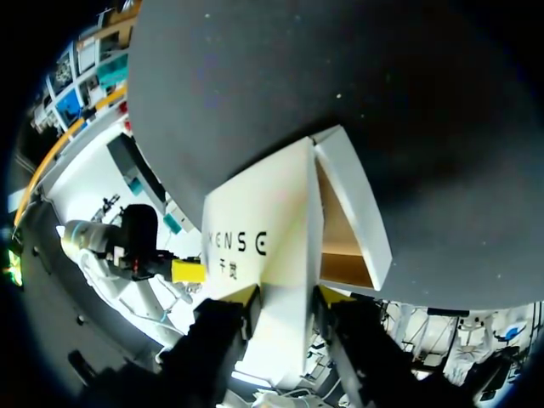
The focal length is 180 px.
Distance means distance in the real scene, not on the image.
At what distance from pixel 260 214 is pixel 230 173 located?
0.134 metres

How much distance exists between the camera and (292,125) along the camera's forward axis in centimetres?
12.7

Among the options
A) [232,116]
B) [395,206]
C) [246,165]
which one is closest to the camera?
[395,206]

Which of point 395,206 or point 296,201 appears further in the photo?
point 395,206

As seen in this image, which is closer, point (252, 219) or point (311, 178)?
point (311, 178)

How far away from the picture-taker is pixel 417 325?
160.6 centimetres

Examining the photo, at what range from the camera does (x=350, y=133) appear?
0.106 meters

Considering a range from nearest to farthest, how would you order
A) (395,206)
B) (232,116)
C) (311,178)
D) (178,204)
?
(311,178), (395,206), (232,116), (178,204)

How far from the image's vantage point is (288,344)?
98 millimetres

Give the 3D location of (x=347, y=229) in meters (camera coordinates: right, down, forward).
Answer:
(0.064, 0.012, 0.173)

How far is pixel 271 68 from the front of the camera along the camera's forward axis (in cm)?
9.7

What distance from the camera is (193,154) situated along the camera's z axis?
26.2cm

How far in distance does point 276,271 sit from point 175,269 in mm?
139

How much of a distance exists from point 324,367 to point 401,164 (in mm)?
6180

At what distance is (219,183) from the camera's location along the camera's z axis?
27.4 centimetres

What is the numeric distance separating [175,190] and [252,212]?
0.523 metres

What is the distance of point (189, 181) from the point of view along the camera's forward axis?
1.200 ft

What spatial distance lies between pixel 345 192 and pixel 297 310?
3.00 inches

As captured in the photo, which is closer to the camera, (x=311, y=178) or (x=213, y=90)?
(x=311, y=178)

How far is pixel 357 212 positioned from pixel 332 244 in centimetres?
9.9

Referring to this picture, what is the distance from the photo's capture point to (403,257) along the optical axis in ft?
0.488

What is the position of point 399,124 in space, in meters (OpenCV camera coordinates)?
(0.069, -0.057, 0.080)

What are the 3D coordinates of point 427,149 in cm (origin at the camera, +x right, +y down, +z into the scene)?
(8.8, -4.3, 7.8)
